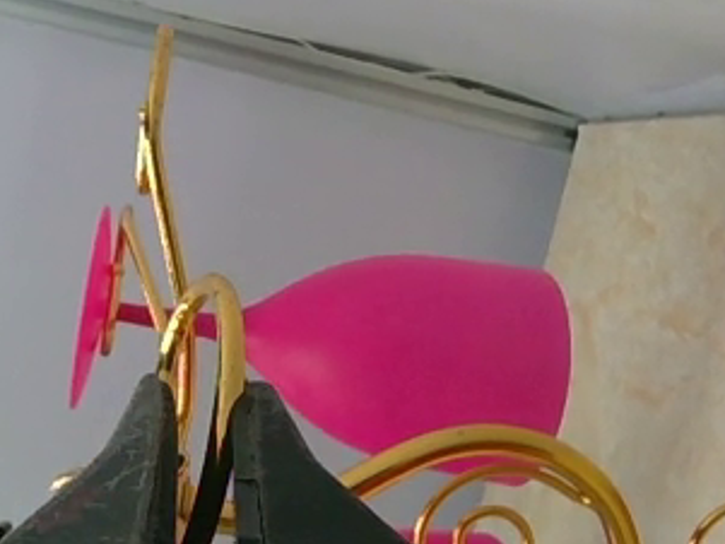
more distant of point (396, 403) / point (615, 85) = Point (615, 85).
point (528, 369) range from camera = 13.7 inches.
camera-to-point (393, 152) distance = 33.2 inches.
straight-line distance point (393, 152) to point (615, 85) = 8.5 inches.
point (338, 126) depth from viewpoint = 32.6 inches.
